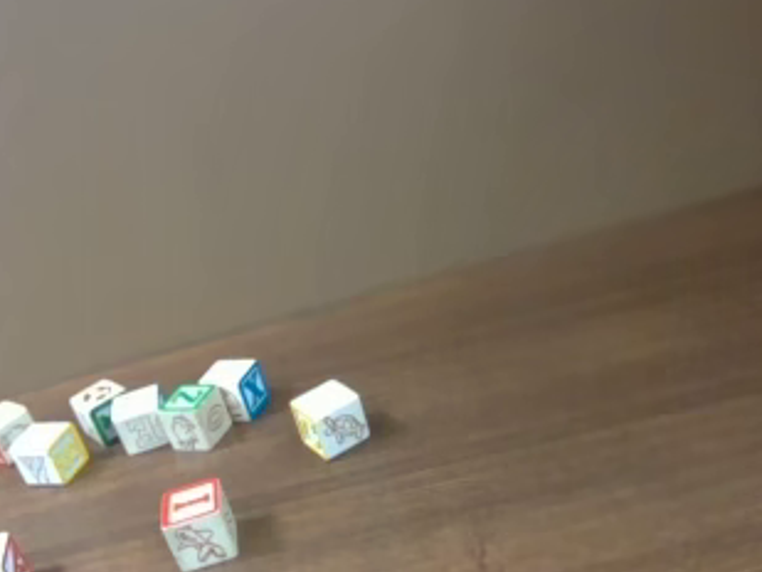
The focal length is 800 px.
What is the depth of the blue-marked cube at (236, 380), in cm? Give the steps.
Real size: about 4.3 cm
Edge pixels: (219, 360), (262, 410)
Apparent size = sqrt((262 - 219)^2 + (410 - 360)^2) = 66 px
Distance = focal length * real size / apparent size = 800 * 4.3 / 66 = 52.1 cm
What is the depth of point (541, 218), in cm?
61.9
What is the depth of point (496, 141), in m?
0.585
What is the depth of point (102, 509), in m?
0.468
